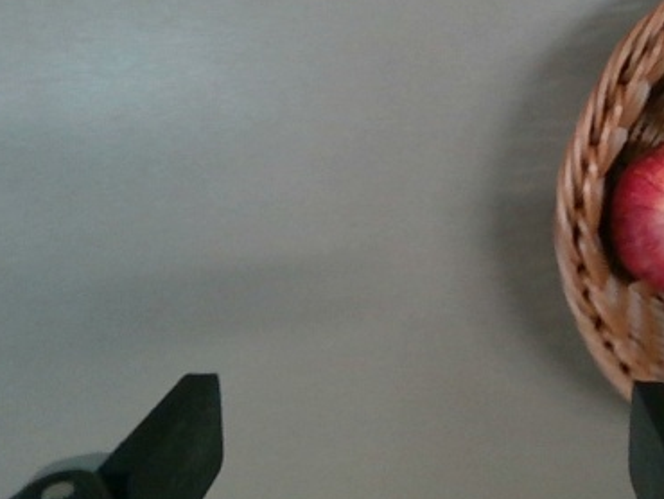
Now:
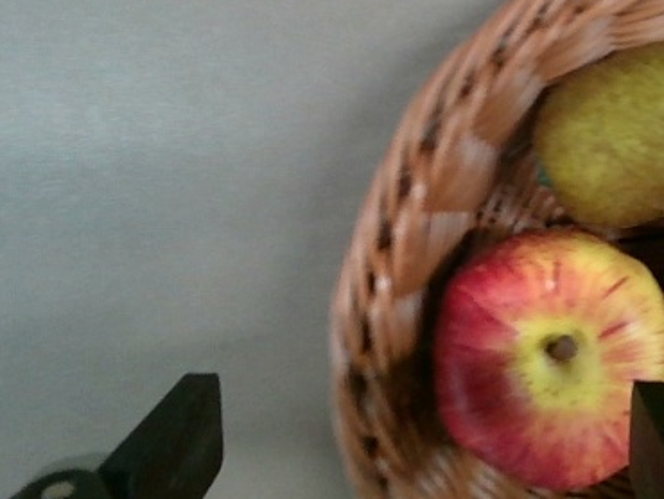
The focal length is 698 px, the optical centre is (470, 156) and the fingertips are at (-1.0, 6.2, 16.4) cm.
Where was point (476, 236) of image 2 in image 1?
[628, 147]
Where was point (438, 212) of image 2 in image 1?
[619, 126]
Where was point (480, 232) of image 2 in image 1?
[630, 144]
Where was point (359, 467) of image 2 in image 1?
[573, 282]
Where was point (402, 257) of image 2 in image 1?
[604, 151]
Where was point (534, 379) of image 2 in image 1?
out of view
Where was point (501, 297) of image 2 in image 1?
out of view
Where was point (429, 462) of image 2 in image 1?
[609, 284]
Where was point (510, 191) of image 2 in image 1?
[652, 117]
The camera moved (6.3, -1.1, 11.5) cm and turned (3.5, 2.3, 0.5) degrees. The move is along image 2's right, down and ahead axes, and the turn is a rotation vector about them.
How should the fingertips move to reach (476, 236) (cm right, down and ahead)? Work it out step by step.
Same point in image 1: (628, 147)
Lens distortion: small
With the camera's turn undone = (628, 147) rotated by (-3.5, -2.3, -0.5) degrees = (599, 188)
Disparity in x = 599 - 476 = 123 px
Pixels from centre = 599 - 470 = 129 px
Depth = (focal length * move right - pixels from centre * move ahead) / disparity = (698 * 6.3 - 129 * 11.5) / 123 = (4397.4 - 1483.5) / 123 = 2913.9 / 123 = 23.7 cm
Right of the camera = (x - centre x) * depth / focal length = (476 - 470) * 23.7 / 698 = 0.2 cm
Down from the camera = (y - centre y) * depth / focal length = (236 - 156) * 23.7 / 698 = 2.7 cm
Offset = (right, down, depth) - fingertips = (0.2, 2.7, 23.7) - (-1.0, 6.2, 16.4) = (1.2, -3.5, 7.3) cm
Between the fingers? no
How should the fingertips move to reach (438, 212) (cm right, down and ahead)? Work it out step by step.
Same point in image 1: (619, 126)
Lens distortion: small
With the camera's turn undone = (619, 126) rotated by (-3.5, -2.3, -0.5) degrees = (590, 168)
Disparity in x = 590 - 438 = 152 px
Pixels from centre = 590 - 470 = 120 px
Depth = (focal length * move right - pixels from centre * move ahead) / disparity = (698 * 6.3 - 120 * 11.5) / 152 = (4397.4 - 1380) / 152 = 3017.4 / 152 = 19.9 cm
Right of the camera = (x - centre x) * depth / focal length = (438 - 470) * 19.9 / 698 = -0.9 cm
Down from the camera = (y - centre y) * depth / focal length = (212 - 156) * 19.9 / 698 = 1.6 cm
Offset = (right, down, depth) - fingertips = (-0.9, 1.6, 19.9) - (-1.0, 6.2, 16.4) = (0.1, -4.6, 3.5) cm
Between the fingers? no
